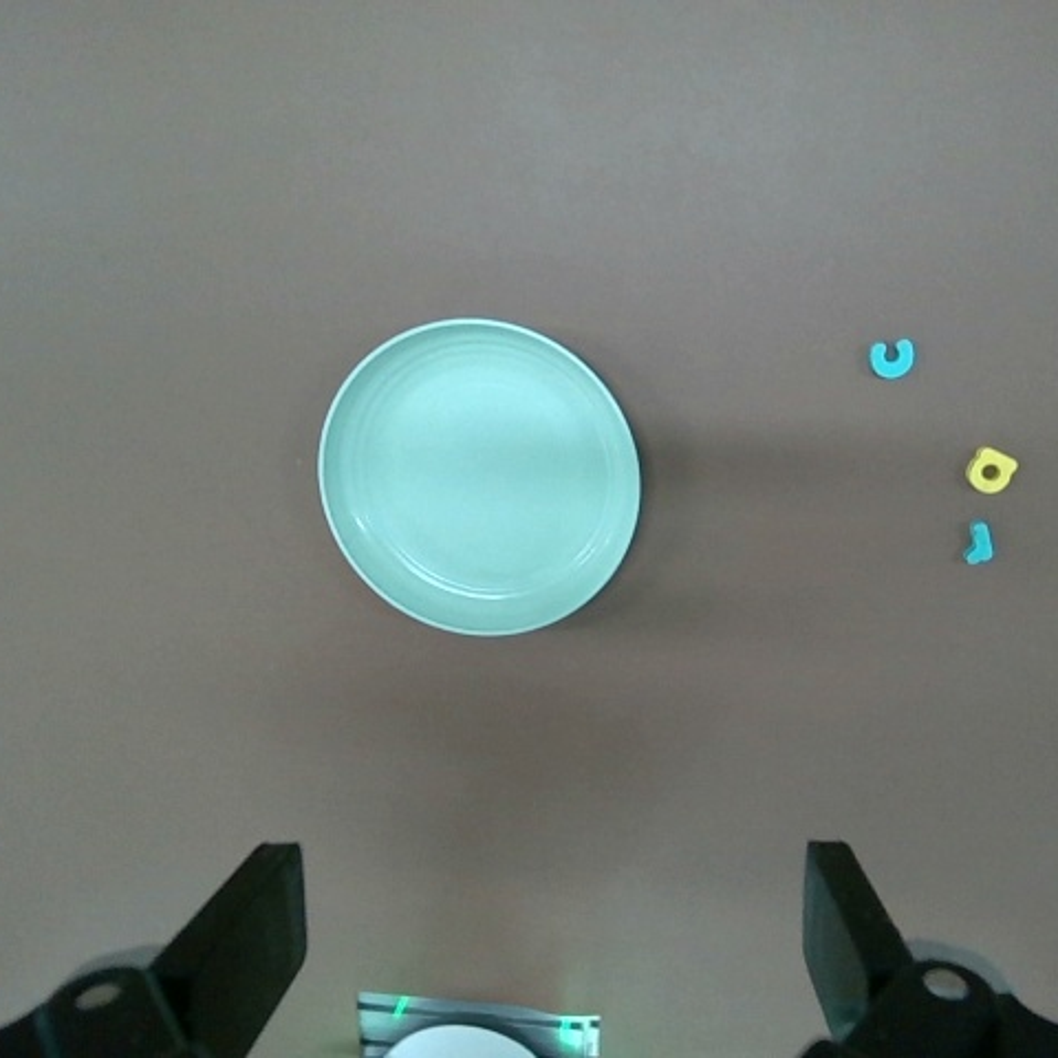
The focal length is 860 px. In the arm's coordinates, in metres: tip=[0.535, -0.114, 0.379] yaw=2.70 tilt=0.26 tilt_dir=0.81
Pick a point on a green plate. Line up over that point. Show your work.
Green plate: at (479, 457)
Where the gripper would land: (643, 432)
Gap right in the image ≈ -0.102 m
Gap up in the image ≈ -0.013 m
Image right, in the arm's axes = (cos(yaw), sin(yaw)) = (cos(2.70), sin(2.70)) = (-0.904, 0.427)
Image up, in the arm's axes = (-sin(yaw), cos(yaw)) = (-0.427, -0.904)
Move = gap right × image right + gap up × image up = -0.102 × (-0.904, 0.427) + (-0.013) × (-0.427, -0.904) = (0.098, -0.032) m
Target = tip + move = (0.535, -0.114) + (0.098, -0.032) = (0.633, -0.146) m
Distance to move = √(0.098² + (-0.032)²) = 0.103 m
Already lined up (within 0.02 m)? 0.103 ≥ 0.02, so no
